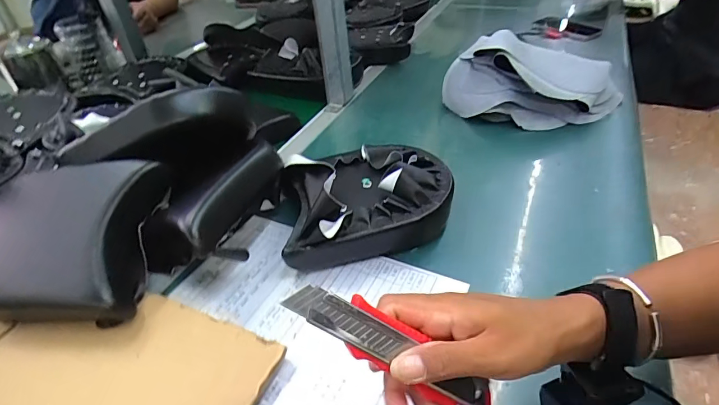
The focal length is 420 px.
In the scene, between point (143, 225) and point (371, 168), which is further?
point (371, 168)

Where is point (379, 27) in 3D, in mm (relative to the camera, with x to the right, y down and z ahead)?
(54, -471, 1135)

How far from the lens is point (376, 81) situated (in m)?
0.926

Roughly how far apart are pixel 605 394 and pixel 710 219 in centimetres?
76.5

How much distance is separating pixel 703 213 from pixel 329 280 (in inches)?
32.15

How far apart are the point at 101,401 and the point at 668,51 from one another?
49.29 inches

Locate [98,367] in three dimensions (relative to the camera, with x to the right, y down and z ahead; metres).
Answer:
(-0.242, 0.152, 0.390)

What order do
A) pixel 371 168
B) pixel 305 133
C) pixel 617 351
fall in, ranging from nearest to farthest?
pixel 617 351 → pixel 371 168 → pixel 305 133

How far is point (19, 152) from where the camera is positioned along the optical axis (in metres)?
0.690

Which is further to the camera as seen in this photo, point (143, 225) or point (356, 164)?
point (356, 164)

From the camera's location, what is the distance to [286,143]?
741 mm

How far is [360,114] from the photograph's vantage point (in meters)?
0.795

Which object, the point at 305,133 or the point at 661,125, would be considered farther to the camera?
the point at 661,125

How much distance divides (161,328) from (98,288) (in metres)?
0.071

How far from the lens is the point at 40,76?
3.084ft

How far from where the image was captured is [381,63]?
3.273 feet

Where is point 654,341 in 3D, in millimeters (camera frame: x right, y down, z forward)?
(198, 93, 283)

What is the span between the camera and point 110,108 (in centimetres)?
79.8

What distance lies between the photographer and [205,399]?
1.160 ft

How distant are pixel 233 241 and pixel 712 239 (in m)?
0.893

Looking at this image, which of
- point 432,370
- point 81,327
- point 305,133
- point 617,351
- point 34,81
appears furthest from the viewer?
point 34,81

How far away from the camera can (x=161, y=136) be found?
481 millimetres

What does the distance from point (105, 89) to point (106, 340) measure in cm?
68.3
